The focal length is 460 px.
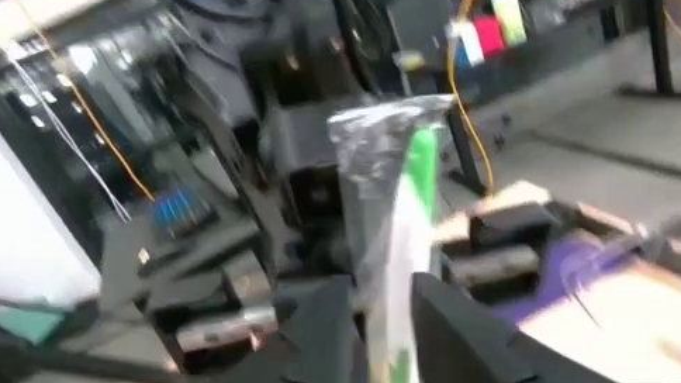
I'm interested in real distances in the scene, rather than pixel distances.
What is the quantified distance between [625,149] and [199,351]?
2846mm

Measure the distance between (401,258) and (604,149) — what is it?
2914mm

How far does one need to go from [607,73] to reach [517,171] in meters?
1.47

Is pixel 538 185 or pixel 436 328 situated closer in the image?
pixel 436 328

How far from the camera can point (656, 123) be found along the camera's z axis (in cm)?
265.0

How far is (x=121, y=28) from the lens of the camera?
321.5cm

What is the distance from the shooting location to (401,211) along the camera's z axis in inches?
4.62

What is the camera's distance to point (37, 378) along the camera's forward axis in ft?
1.67

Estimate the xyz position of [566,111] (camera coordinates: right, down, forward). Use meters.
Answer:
(1.639, -0.575, 3.320)

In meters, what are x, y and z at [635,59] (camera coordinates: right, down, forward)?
(2.307, -1.028, 3.579)

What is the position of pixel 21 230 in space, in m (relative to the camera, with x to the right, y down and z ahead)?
(-2.170, 0.264, 3.087)

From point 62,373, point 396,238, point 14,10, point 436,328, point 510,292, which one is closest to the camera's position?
point 436,328

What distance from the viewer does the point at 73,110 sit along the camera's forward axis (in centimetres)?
318.5

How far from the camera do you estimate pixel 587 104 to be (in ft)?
10.79

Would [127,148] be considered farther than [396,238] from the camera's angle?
Yes

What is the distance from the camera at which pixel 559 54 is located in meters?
3.76

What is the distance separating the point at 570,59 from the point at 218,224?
3.73 m

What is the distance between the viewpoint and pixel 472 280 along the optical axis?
0.22 metres

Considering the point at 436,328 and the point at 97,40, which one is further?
the point at 97,40

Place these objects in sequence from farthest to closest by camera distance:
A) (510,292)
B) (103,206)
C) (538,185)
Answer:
(103,206) → (538,185) → (510,292)

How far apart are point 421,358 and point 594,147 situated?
9.843ft

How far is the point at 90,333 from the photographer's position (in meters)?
2.93

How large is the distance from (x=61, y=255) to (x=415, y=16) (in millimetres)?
3044
